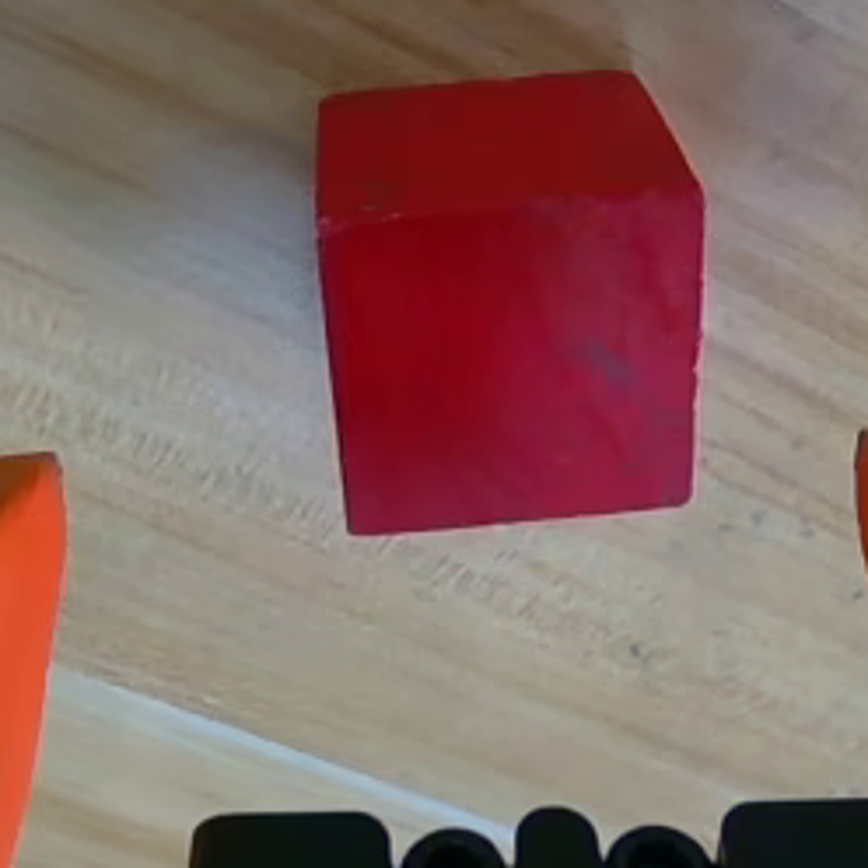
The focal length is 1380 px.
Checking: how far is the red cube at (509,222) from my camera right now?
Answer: Close to 14.0 centimetres.
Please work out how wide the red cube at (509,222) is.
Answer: 3.9 centimetres
